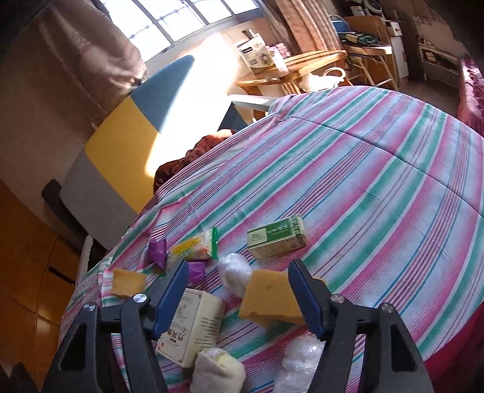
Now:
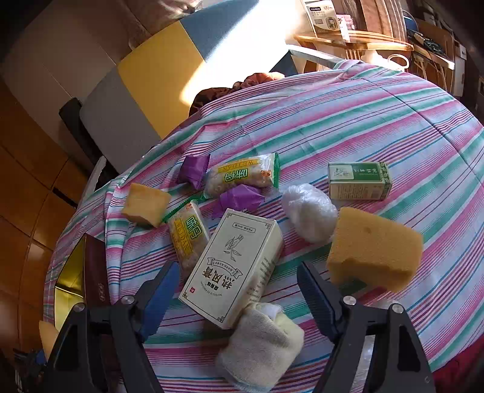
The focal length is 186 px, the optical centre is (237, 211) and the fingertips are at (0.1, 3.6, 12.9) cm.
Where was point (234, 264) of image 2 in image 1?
[182, 324]
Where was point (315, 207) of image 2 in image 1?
[234, 274]
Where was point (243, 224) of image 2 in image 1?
[185, 297]
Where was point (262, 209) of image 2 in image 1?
[208, 278]
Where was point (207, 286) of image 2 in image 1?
[170, 340]
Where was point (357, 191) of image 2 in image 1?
[275, 248]
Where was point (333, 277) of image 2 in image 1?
[260, 323]
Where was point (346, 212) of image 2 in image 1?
[254, 274]
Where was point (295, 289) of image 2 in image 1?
[238, 335]
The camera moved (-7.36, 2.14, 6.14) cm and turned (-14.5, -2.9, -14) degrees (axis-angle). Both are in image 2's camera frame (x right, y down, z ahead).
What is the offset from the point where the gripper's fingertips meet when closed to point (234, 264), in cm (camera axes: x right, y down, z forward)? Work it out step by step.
Match in image 1: (182, 324)
Lens distortion: too large to triangulate
Estimated depth ≈ 14.4 cm
Right of the camera = (x - centre x) · depth / focal length = (234 - 237) · 14.4 / 186 = -0.2 cm
Down from the camera = (y - centre y) · depth / focal length = (264 - 211) · 14.4 / 186 = 4.1 cm
From the fingertips = (right, down, depth) - fingertips = (-0.2, 4.1, 14.4) - (0.1, 3.6, 12.9) = (-0.3, 0.5, 1.5) cm
Is that point where the fingertips would close? maybe
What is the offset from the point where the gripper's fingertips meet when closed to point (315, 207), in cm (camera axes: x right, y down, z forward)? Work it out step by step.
Match in image 1: (234, 274)
Lens distortion: small
Without the rotation = (234, 274) rotated by (14.5, 2.9, 14) degrees = (234, 224)
Shift in x = 234 - 315 = -81 px
Pixels from centre = 234 - 237 = -3 px
Depth = (focal length · move right - pixels from centre · move ahead) / shift = (186 · (-7.36) - (-3) · 6.14) / (-81) = (-1368.96 - (-18.42)) / (-81) = -1350.54 / (-81) = 16.7 cm
Right of the camera ≈ 7.4 cm
Down from the camera ≈ -0.3 cm
From the fingertips = (right, down, depth) - fingertips = (7.4, -0.3, 16.7) - (0.1, 3.6, 12.9) = (7.3, -3.9, 3.8) cm
Is that point where the fingertips would close? no
